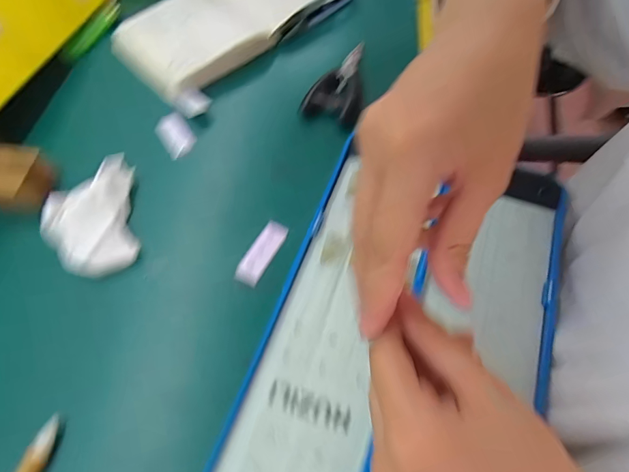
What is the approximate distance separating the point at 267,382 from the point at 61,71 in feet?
1.27

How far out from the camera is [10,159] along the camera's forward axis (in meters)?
0.33

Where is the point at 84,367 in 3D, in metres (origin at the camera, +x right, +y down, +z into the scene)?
(-0.246, 0.141, 0.438)

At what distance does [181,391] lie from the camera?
1.586 ft

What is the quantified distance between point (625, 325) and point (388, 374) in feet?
0.47

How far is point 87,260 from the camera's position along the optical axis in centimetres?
30.8

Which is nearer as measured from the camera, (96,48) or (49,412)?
(49,412)

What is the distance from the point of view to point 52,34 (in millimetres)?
424

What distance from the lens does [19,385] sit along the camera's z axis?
392 mm

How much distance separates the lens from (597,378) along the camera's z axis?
223 millimetres

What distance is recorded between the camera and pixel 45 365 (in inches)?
16.08

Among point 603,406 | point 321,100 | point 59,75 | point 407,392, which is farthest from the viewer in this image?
point 59,75

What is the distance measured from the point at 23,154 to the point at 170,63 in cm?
16.2

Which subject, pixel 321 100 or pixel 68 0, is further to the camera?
pixel 68 0

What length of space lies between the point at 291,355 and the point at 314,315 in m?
0.03

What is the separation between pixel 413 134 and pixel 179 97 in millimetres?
316

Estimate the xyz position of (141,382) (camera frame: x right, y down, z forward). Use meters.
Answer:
(-0.200, 0.170, 0.471)

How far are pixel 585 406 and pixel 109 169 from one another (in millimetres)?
378

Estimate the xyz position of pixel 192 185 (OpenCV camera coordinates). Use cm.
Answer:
(-14.3, -6.0, 47.8)

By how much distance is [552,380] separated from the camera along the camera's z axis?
0.25 m

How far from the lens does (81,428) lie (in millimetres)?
413

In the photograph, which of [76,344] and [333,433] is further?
[76,344]

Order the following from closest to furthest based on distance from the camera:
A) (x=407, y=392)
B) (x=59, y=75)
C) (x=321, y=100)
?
(x=407, y=392) → (x=321, y=100) → (x=59, y=75)
